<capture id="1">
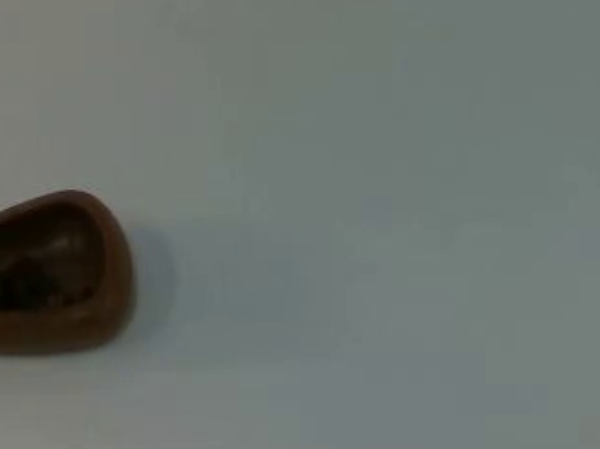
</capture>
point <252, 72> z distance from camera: 60.3 cm.
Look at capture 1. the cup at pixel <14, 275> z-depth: 51.4 cm.
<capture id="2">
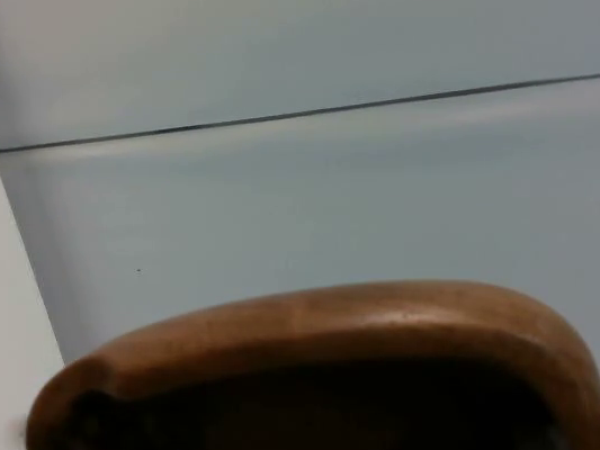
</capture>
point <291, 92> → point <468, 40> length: 12.7 cm.
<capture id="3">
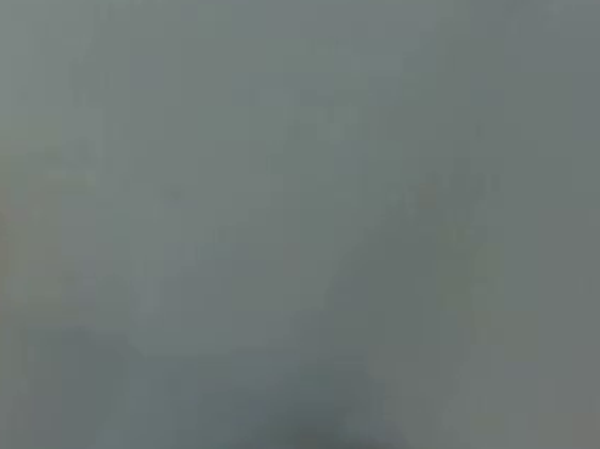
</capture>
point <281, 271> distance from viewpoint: 47.1 cm.
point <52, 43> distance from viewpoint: 51.8 cm.
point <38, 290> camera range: 47.5 cm.
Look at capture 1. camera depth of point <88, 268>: 51.6 cm.
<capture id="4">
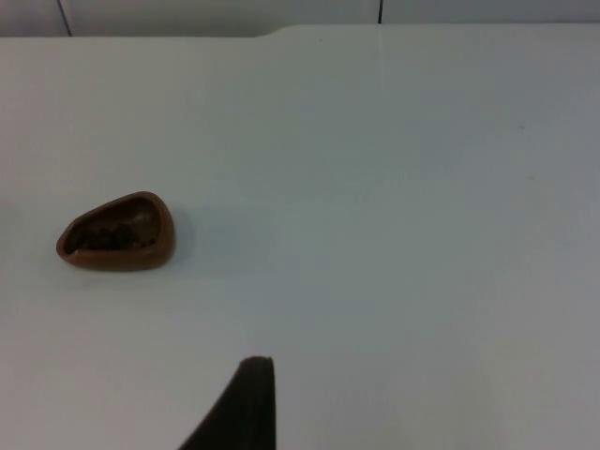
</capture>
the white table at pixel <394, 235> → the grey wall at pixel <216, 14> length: 40.0 cm.
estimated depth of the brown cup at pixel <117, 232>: 50.5 cm.
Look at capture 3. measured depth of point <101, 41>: 51.6 cm.
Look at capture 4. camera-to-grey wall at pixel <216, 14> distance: 72.0 cm.
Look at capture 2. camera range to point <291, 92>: 49.1 cm.
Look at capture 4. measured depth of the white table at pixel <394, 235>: 50.3 cm.
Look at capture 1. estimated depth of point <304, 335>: 48.5 cm.
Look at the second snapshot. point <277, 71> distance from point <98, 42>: 13.1 cm.
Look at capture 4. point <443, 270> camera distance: 47.7 cm.
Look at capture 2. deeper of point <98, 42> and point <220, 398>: Point <98, 42>.
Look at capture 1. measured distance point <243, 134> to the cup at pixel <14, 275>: 12.8 cm.
